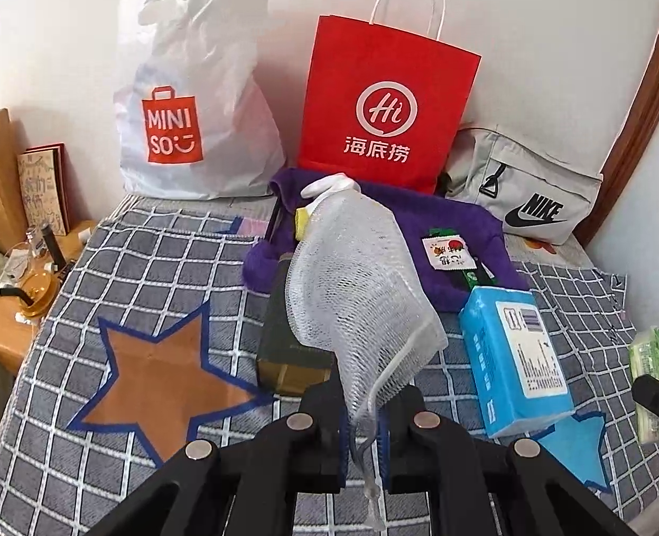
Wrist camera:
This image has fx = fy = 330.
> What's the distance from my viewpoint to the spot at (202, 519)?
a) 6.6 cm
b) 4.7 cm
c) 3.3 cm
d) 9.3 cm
b) 4.7 cm
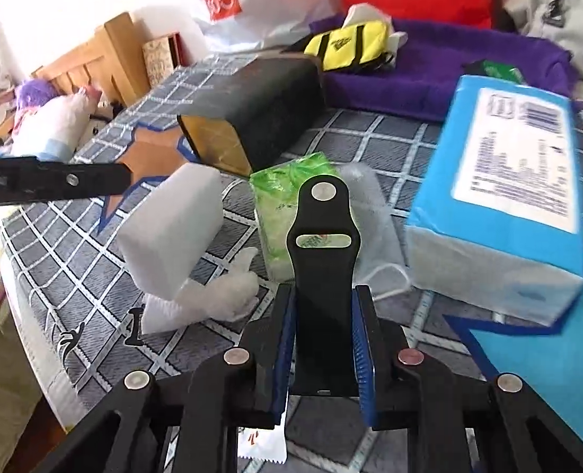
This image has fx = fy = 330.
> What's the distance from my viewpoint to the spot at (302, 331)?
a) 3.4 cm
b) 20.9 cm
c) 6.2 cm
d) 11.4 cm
d) 11.4 cm
